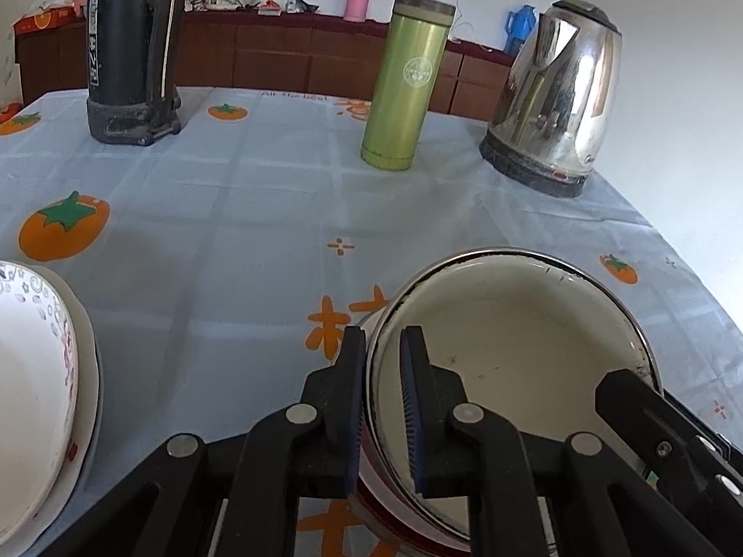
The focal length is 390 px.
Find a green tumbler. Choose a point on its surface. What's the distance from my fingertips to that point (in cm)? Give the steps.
Where the fingertips would meet: at (377, 339), depth ≈ 13.1 cm
Green tumbler: at (417, 32), depth ≈ 33.1 cm
Forward = object depth − fingertip depth = 33.1 − 13.1 = 20.0 cm
Right of the fingertips ≈ 3.8 cm
Down from the fingertips ≈ -23.0 cm
Straight-line distance = √(forward² + right² + down²) = √(20.0² + 3.8² + (-23.0)²) = 30.7 cm
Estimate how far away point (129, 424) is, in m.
0.146
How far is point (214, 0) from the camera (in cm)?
174.0
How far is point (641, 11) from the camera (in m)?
1.477
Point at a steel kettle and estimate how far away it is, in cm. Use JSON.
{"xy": [544, 137], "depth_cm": 43.9}
